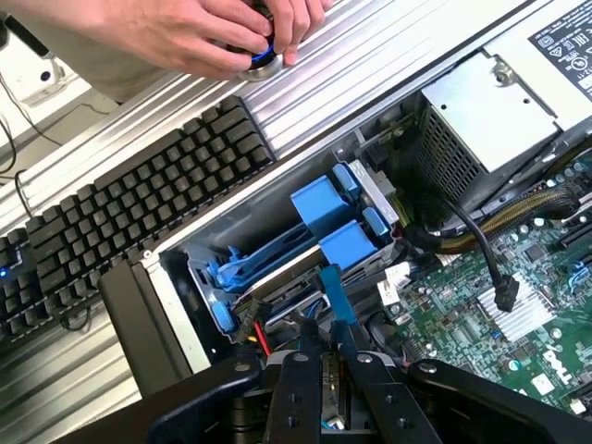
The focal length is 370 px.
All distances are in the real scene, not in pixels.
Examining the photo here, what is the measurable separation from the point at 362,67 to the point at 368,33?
0.144 ft

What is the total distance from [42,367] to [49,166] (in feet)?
0.82

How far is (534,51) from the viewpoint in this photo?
7.95 inches

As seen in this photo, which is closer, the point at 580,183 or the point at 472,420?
the point at 472,420

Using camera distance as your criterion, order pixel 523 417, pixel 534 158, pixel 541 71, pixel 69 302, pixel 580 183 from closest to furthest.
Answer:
pixel 523 417
pixel 541 71
pixel 534 158
pixel 580 183
pixel 69 302

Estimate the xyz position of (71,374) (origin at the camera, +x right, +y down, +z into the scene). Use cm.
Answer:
(-25.1, 16.6, 40.4)

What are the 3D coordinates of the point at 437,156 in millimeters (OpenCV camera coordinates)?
(96, -47, 245)

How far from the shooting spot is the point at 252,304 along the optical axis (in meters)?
0.22

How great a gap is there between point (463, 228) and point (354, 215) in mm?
150

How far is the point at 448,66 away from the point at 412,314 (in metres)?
0.21

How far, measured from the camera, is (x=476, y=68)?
0.21m

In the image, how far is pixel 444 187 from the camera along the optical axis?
26.4cm

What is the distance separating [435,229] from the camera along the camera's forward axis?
34.2cm

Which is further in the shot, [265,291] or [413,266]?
[413,266]

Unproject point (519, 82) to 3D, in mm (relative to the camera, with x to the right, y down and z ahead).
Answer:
(125, -80, 201)

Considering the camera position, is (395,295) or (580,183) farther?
(580,183)

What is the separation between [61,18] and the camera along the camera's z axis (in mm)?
346

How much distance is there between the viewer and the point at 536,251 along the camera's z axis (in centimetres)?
31.4

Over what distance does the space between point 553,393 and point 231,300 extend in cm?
26.8

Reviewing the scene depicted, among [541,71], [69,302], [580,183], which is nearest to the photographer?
[541,71]

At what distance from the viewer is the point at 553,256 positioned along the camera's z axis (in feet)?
1.02

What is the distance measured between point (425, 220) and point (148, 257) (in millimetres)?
241

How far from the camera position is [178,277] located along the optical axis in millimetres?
221
